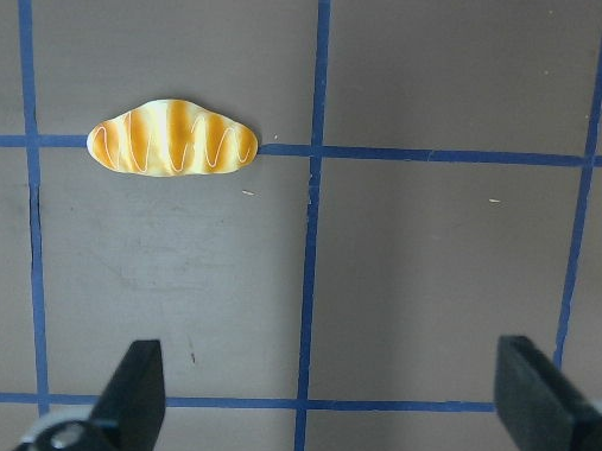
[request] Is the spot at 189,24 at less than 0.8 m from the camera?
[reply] yes
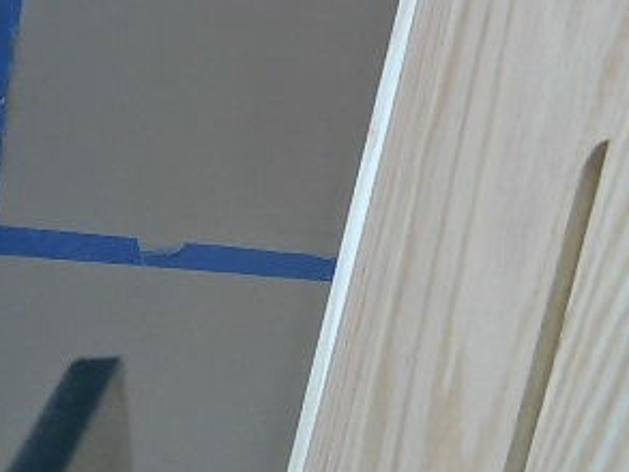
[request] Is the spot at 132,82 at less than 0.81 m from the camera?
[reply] yes
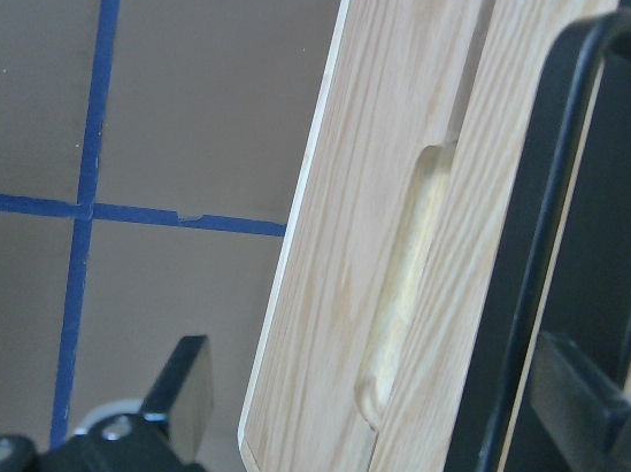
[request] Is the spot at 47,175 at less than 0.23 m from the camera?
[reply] no
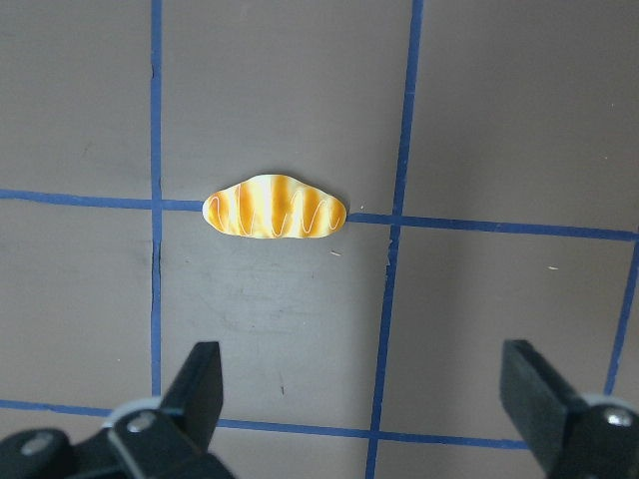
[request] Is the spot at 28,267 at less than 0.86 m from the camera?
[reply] yes
